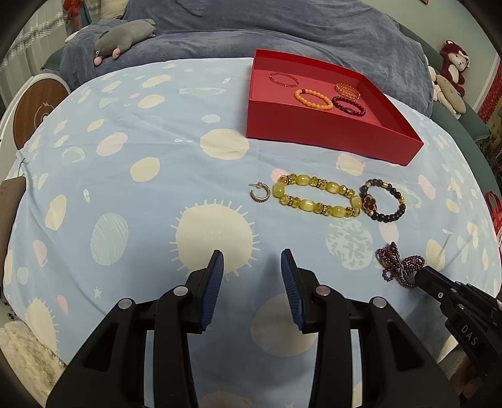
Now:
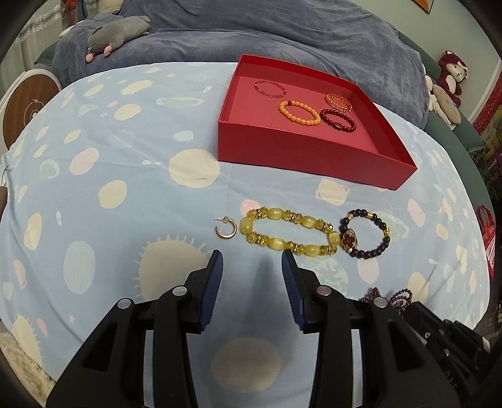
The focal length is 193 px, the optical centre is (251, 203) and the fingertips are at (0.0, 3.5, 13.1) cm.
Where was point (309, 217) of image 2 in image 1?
[333, 182]
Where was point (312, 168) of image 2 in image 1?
[331, 144]
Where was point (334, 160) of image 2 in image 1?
[350, 135]
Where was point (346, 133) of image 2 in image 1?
[357, 117]
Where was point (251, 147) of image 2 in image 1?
[277, 124]
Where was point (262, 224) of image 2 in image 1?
[292, 189]
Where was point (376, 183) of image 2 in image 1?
[388, 158]
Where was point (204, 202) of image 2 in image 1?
[237, 171]
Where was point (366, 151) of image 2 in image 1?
[376, 126]
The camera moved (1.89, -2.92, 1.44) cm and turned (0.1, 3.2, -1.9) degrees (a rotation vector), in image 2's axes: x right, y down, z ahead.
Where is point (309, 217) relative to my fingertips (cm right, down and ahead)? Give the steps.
Match in image 1: (333, 182)
Lens distortion: small
With the camera's turn undone = (333, 182) rotated by (-0.1, -3.2, 1.9) degrees = (321, 185)
Disparity in y = 185 - 217 = -32 px
Pixels from centre = 185 - 203 = -18 px
Depth = (focal length · move down - pixels from centre · move ahead) / disparity = (193 · (-2.92) - (-18) · 1.44) / (-32) = (-563.56 - (-25.92)) / (-32) = -537.64 / (-32) = 16.8 cm
Right of the camera ≈ 5.2 cm
Down from the camera ≈ 1.2 cm
Offset = (right, down, depth) - fingertips = (5.2, 1.2, 16.8) - (0.0, 3.5, 13.1) = (5.2, -2.3, 3.7) cm
Is that point where the fingertips would close? no
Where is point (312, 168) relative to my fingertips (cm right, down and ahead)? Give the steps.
Match in image 1: (331, 144)
Lens distortion: too large to triangulate
Estimated depth ≈ 19.2 cm
Right of the camera ≈ 6.4 cm
Down from the camera ≈ -3.7 cm
Offset = (right, down, depth) - fingertips = (6.4, -3.7, 19.2) - (0.0, 3.5, 13.1) = (6.4, -7.2, 6.1) cm
Is that point where the fingertips would close? no
